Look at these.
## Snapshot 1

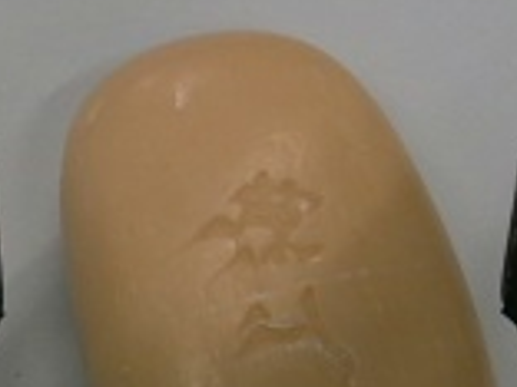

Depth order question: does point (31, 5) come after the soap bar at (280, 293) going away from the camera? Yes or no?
Yes

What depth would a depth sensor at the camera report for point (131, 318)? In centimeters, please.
9.8

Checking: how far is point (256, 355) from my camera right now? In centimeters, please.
9.6

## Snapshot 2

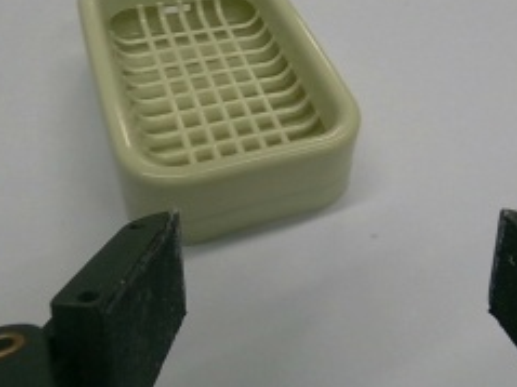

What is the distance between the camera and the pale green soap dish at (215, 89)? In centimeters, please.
18.9

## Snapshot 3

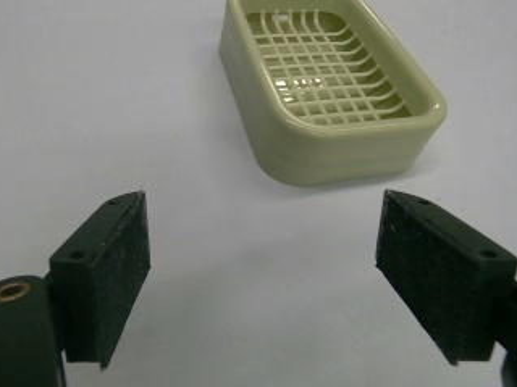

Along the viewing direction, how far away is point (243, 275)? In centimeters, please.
13.5

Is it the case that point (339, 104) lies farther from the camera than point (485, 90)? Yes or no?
No

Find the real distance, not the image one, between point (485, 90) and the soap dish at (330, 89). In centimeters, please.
12.1

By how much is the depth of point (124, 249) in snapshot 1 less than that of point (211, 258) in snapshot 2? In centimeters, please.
6.0

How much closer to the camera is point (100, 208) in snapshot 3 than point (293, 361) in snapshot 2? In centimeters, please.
5.5

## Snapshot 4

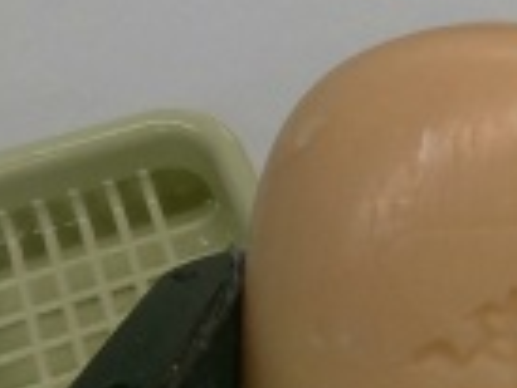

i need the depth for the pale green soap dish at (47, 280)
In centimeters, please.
20.8

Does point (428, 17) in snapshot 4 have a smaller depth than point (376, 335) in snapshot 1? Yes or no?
No

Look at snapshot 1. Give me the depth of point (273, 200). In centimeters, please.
10.3

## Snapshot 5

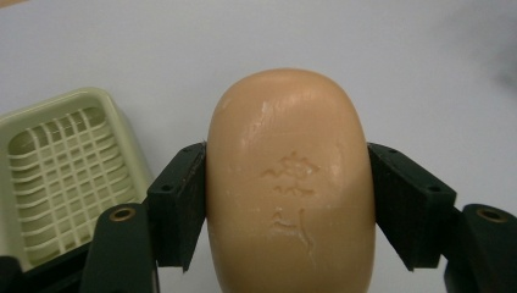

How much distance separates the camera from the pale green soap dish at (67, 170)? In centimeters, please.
18.0

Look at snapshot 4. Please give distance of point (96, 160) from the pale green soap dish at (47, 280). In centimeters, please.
3.2

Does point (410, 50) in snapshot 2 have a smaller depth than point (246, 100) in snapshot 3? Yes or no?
No

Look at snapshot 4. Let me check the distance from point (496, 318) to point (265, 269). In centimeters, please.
2.5

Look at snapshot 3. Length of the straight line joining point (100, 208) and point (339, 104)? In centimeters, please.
13.3

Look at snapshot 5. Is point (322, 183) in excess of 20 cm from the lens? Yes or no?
No

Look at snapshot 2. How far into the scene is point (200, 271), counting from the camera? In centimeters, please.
15.8

